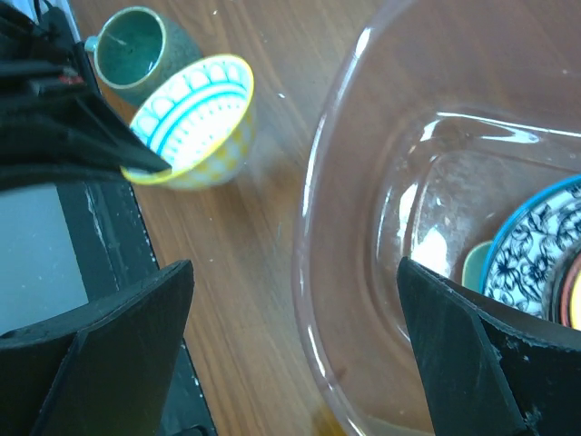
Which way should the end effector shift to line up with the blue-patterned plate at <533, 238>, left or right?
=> Should be right.
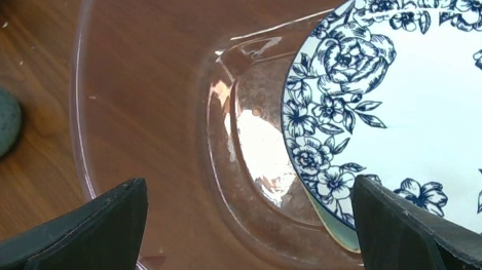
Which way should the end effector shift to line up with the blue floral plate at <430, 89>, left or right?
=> Should be right.
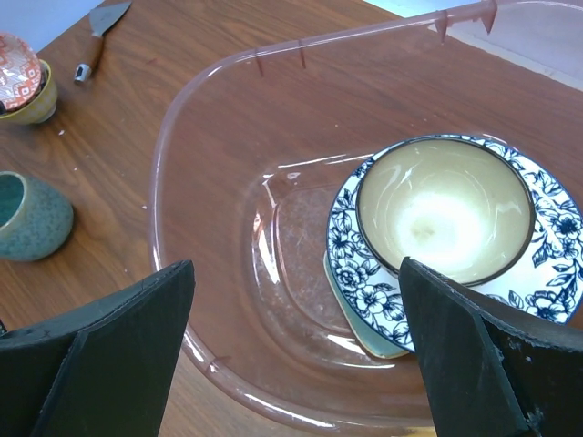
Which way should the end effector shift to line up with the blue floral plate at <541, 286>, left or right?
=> Should be right.
